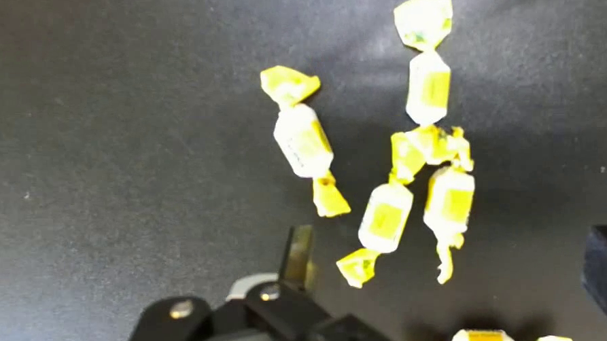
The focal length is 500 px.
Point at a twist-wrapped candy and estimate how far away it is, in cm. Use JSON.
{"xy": [289, 86], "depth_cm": 17.8}
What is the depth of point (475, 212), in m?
0.191
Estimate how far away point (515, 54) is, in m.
0.178
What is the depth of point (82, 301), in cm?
21.1
